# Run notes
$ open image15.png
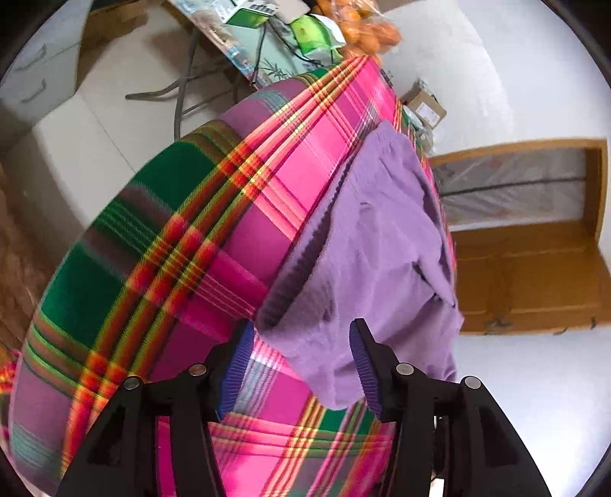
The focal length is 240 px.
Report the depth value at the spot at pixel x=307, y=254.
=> 0.161m
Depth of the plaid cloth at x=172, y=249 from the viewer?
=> 0.098m
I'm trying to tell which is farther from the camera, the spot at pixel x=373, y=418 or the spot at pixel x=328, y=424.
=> the spot at pixel x=373, y=418
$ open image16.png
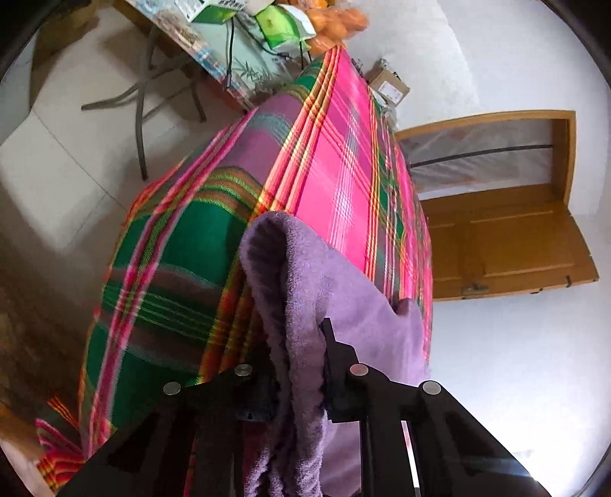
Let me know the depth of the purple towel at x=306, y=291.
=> 0.103m
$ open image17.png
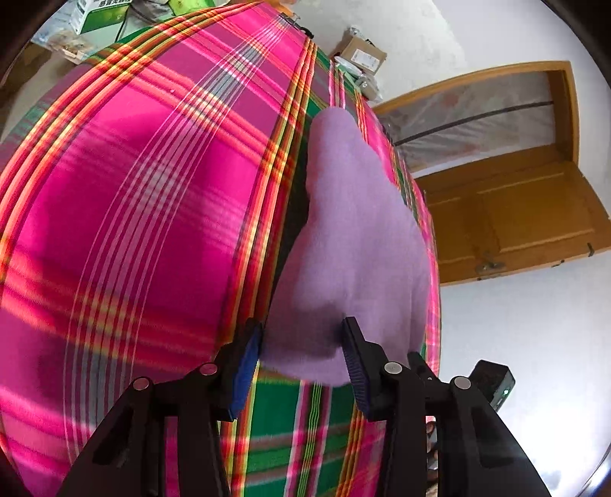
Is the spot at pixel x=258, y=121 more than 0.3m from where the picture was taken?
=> no
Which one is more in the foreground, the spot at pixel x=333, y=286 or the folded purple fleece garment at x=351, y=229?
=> the spot at pixel x=333, y=286
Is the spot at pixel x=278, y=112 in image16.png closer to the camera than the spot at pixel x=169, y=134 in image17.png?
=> no
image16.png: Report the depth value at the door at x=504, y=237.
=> 1.221m
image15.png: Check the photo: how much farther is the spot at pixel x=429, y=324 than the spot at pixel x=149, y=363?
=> 0.236m
